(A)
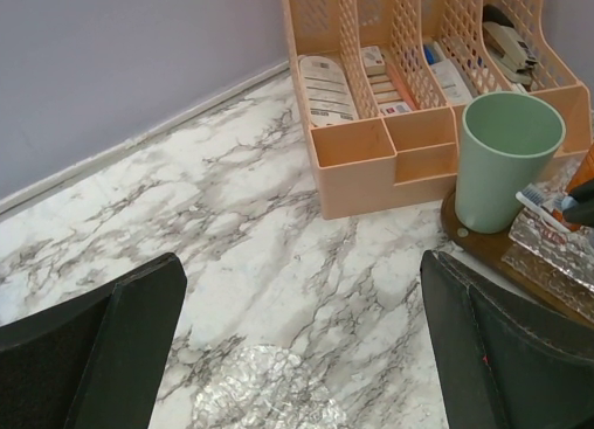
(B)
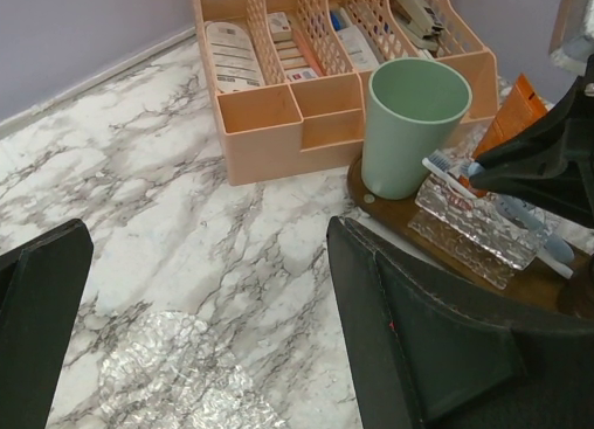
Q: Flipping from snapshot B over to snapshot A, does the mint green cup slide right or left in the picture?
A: Right.
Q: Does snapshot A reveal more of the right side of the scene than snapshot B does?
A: No.
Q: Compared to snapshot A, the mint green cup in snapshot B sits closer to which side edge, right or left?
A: Left.
